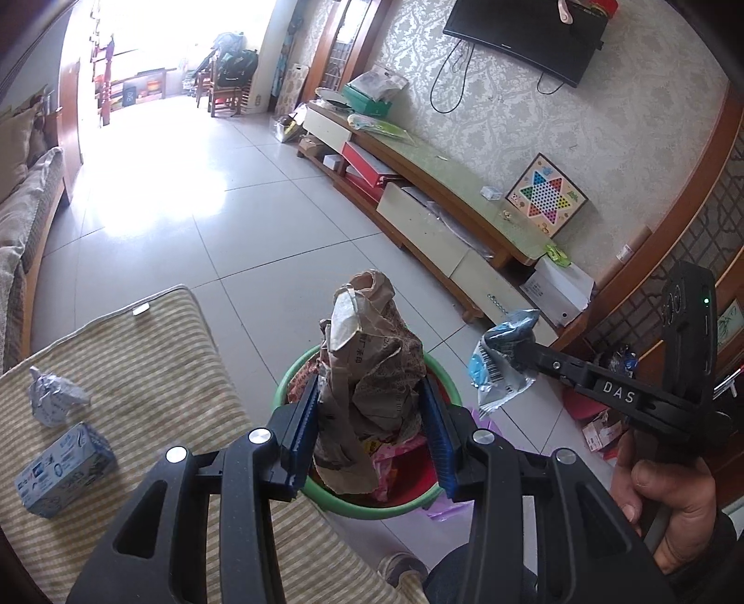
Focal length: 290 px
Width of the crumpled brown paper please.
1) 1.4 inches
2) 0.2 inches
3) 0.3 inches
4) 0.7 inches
1) 1.4 inches
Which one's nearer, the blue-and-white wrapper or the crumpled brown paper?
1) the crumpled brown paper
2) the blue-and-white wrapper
1) the crumpled brown paper
